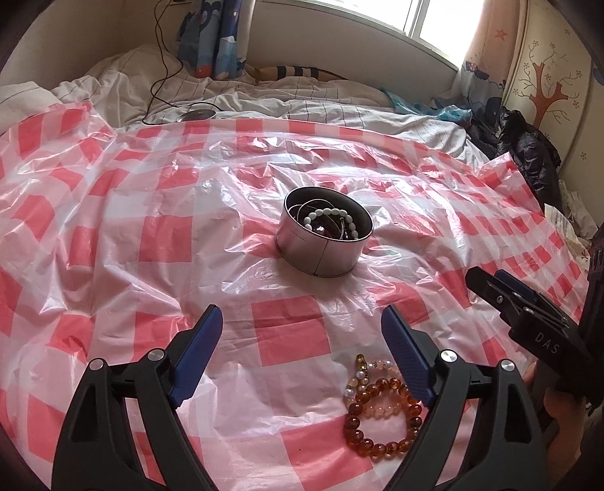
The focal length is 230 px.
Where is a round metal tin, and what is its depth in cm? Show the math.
Location: (324, 241)
Endpoints: (281, 214), (361, 251)
Span in the image = √((361 − 281)² + (251 − 214)²) = 88 px
True span ≈ 8.7 cm
Depth = focal length × true span / span in the image = 230 × 8.7 / 88 = 22.7 cm
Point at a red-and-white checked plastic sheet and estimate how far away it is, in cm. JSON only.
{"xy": [113, 233], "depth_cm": 18.8}
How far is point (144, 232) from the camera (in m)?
0.203
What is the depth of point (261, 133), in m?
0.430
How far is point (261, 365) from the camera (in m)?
0.163
